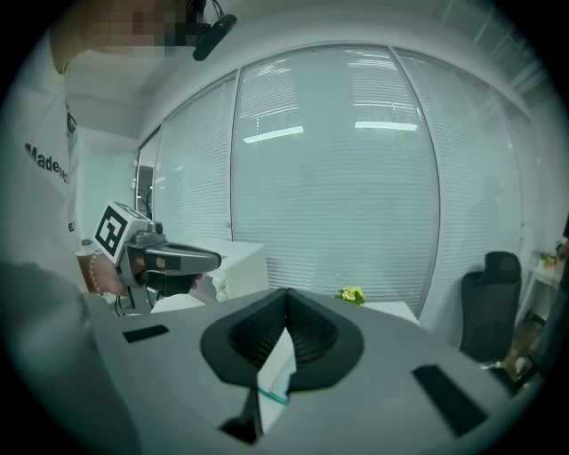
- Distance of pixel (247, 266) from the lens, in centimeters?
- 46.3cm
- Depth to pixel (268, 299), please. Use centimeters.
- 9.2cm
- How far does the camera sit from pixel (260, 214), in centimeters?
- 63.1cm
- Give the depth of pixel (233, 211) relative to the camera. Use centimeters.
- 67.6cm
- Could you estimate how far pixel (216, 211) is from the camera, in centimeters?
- 71.4cm
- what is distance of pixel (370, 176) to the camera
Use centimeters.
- 47.2cm
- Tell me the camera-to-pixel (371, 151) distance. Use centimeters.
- 45.9cm
